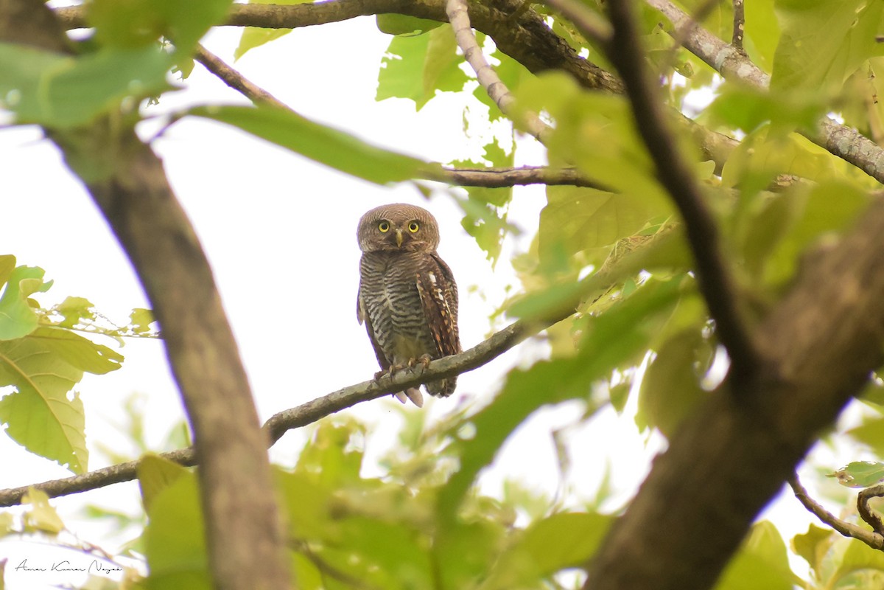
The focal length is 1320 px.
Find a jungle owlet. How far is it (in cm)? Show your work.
Location: (406, 293)
Edge pixels: (390, 205), (421, 403)
Apparent size = sqrt((421 - 390)^2 + (403 - 205)^2) = 200 px
True size ≈ 18.5 cm
Distance = focal length * true size / apparent size = 1320 * 18.5 / 200 = 122.1 cm
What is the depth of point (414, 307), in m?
1.20
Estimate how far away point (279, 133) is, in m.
0.49
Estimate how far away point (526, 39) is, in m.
0.73
